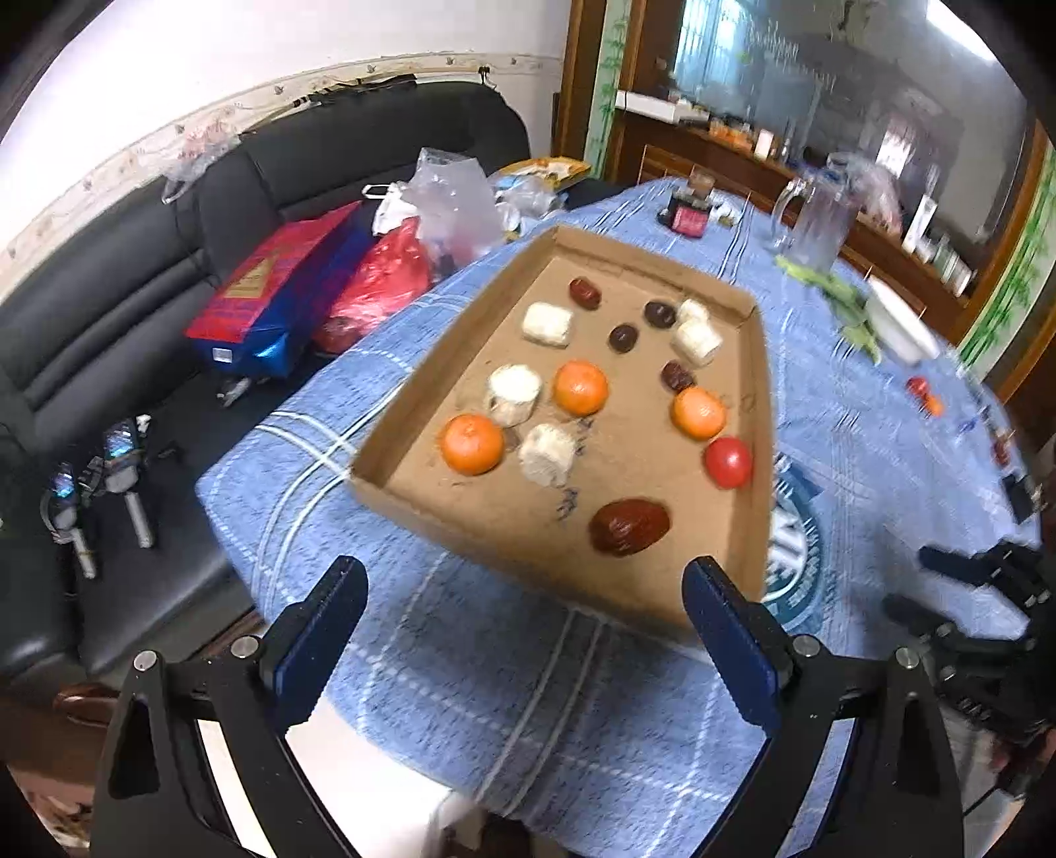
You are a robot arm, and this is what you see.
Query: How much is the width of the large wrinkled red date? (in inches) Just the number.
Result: 1.1
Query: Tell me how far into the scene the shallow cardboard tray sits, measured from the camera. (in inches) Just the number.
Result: 8.4
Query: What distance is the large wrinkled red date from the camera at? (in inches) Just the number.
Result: 7.4
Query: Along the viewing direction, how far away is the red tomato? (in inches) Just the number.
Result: 8.6
